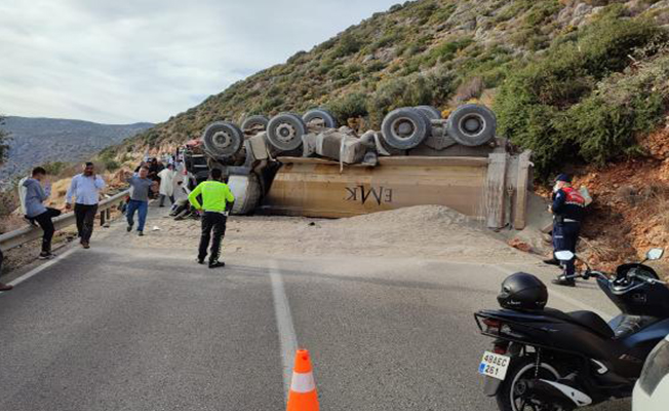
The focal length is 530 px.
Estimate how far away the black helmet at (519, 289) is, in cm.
355.9
